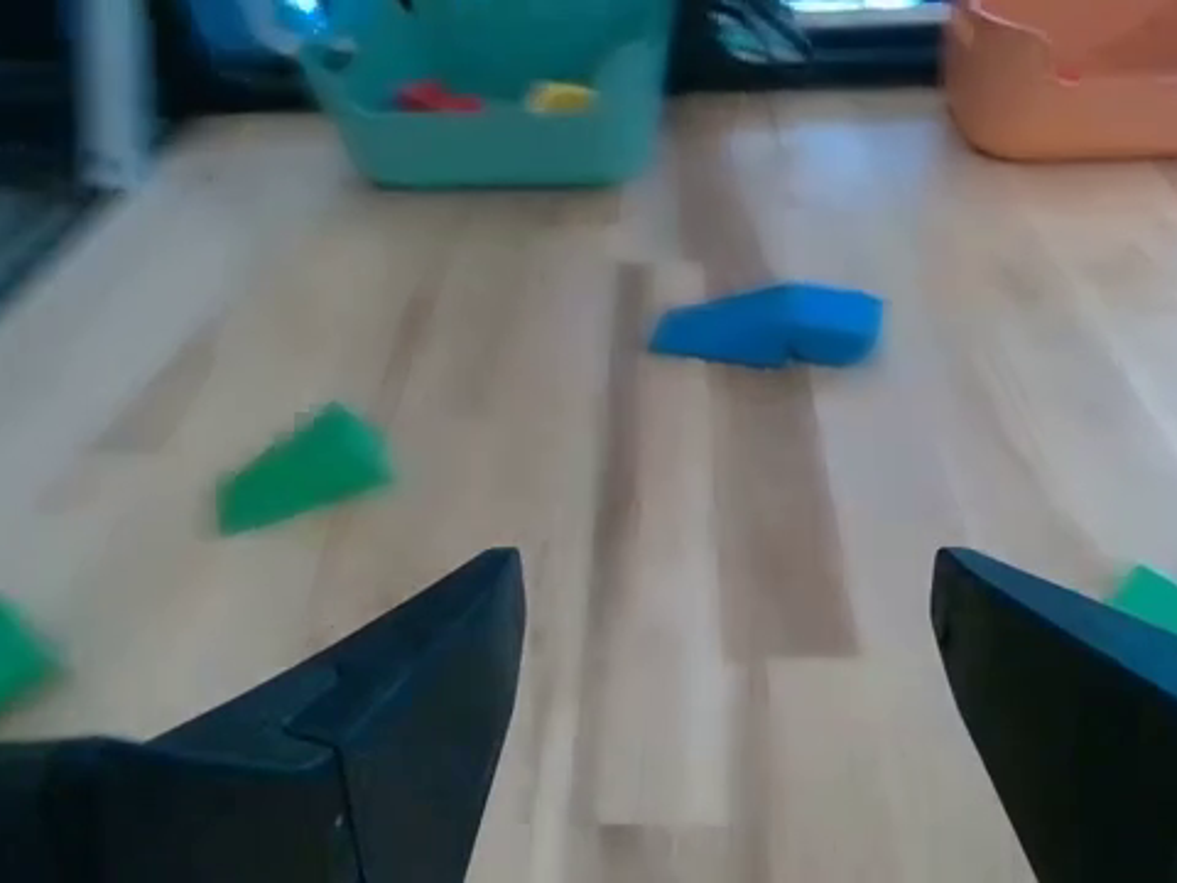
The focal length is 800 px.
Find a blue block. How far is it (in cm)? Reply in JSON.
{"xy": [834, 315], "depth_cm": 33.6}
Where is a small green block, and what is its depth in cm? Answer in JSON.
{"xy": [1151, 597], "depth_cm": 23.1}
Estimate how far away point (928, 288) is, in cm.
38.4
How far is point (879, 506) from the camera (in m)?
0.288
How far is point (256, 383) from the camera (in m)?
0.352
